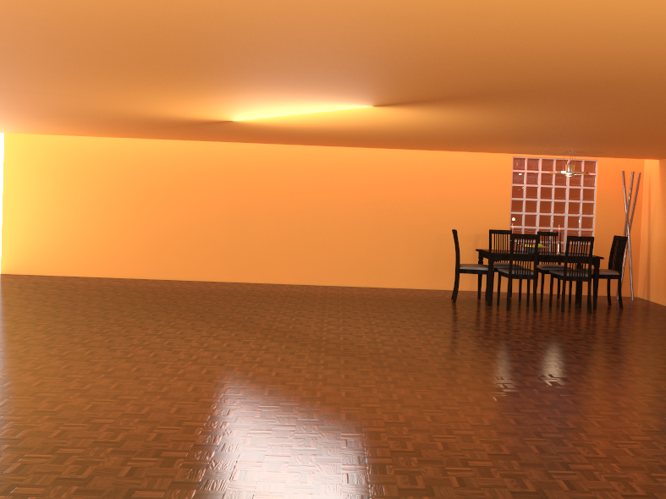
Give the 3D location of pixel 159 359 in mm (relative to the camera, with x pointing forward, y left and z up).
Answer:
(4880, 1112, -707)

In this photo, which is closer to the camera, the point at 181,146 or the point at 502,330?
the point at 502,330

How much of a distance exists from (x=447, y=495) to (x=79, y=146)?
25.5ft

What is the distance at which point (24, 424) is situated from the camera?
345 centimetres

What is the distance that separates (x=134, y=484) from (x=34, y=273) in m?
7.32

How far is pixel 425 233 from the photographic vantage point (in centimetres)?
940

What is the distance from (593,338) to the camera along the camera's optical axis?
623 cm

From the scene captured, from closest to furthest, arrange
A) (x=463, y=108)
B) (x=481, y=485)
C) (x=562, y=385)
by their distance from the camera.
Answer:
(x=481, y=485)
(x=562, y=385)
(x=463, y=108)

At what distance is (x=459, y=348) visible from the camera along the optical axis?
18.5 ft

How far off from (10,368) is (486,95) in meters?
3.23

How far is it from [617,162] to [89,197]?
6619mm

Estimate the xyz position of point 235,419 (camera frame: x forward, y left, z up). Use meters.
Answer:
(3.64, 0.47, -0.81)

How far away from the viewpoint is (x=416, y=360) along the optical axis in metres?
5.12

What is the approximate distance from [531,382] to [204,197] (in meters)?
5.75

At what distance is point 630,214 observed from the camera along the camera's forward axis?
936 centimetres

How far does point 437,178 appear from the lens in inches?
368

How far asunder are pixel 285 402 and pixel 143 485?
127cm

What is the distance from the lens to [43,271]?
9453mm

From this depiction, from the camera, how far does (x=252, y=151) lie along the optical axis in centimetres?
934

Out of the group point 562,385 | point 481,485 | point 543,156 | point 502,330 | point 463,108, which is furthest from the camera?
point 543,156

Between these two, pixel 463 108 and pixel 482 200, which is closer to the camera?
pixel 463 108

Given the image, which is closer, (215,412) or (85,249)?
(215,412)

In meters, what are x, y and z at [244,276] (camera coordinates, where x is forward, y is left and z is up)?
(9.44, 1.11, -0.34)
